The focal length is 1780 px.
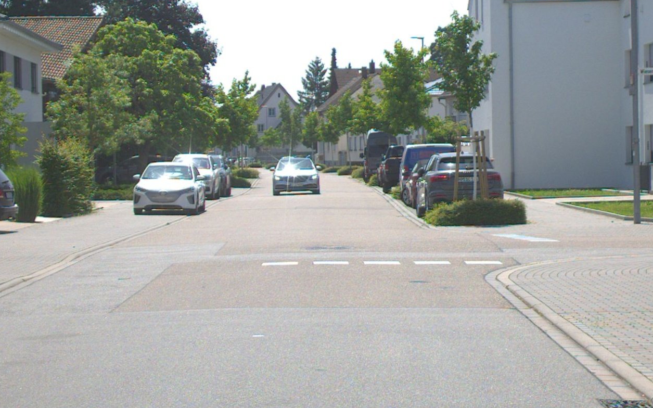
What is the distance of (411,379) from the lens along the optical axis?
40.3ft

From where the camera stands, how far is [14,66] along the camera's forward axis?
212ft

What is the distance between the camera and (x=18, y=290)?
21.3 m

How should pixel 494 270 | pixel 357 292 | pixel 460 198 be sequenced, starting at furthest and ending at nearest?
pixel 460 198
pixel 494 270
pixel 357 292

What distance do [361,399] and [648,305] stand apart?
23.3 ft

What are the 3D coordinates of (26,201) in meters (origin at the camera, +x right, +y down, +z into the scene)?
(-6.23, -0.06, 37.25)

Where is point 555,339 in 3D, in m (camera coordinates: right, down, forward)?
(1.92, 1.13, 14.90)

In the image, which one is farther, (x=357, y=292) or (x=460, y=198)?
(x=460, y=198)

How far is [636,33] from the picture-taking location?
6820 centimetres

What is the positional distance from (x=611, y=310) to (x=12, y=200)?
21606 mm

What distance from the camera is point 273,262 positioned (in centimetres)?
2452

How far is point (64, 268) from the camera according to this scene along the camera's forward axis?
2530cm

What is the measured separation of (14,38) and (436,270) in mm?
44401

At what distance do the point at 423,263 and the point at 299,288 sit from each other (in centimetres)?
419

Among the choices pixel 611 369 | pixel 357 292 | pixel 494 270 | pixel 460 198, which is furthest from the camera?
pixel 460 198

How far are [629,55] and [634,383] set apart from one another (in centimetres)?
5732

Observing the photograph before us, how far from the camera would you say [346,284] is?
814 inches

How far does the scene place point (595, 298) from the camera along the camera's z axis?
727 inches

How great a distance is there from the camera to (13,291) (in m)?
21.2

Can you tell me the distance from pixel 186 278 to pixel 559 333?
7836 millimetres

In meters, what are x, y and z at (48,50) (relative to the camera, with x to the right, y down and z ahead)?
(-11.39, -6.26, 73.50)

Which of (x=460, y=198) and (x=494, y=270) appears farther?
(x=460, y=198)
